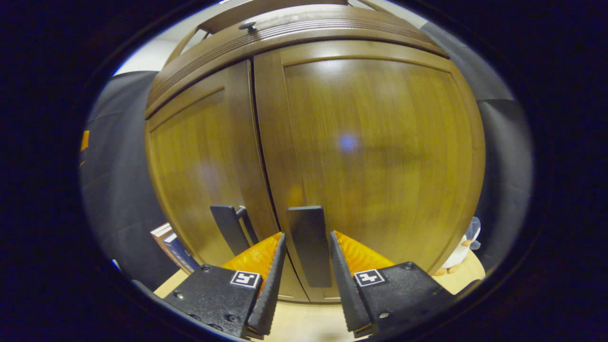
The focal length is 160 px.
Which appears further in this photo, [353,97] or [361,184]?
[361,184]

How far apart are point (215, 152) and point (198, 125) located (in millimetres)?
48

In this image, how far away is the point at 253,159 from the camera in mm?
141

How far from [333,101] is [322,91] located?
0.55 inches

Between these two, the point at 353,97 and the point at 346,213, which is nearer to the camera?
the point at 353,97

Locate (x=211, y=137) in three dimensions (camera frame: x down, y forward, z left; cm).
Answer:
(-4.7, 14.1, 10.3)

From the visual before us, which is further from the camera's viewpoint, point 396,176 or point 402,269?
point 396,176

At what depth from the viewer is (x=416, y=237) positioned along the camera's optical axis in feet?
0.471

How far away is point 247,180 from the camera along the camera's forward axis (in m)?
0.149

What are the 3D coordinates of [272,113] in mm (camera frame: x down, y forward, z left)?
(-63, 127, 29)

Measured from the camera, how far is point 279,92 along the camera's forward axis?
12.0 centimetres

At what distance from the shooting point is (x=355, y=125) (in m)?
0.120

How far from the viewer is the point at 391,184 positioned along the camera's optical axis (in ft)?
0.426

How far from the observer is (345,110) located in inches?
4.64

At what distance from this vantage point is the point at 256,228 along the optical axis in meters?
0.166

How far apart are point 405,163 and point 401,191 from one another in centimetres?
3.3

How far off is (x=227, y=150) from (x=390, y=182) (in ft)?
0.547

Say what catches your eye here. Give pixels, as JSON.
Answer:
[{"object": "small toy", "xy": [463, 251]}]
